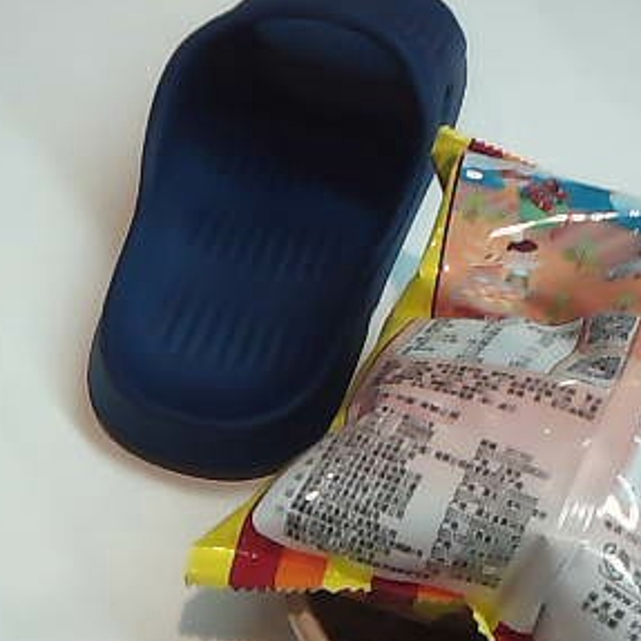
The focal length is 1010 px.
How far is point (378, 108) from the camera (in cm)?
41.0
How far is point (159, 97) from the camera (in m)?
0.37
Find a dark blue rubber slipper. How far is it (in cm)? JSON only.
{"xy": [300, 108], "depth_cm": 41.6}
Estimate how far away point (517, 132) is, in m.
0.47
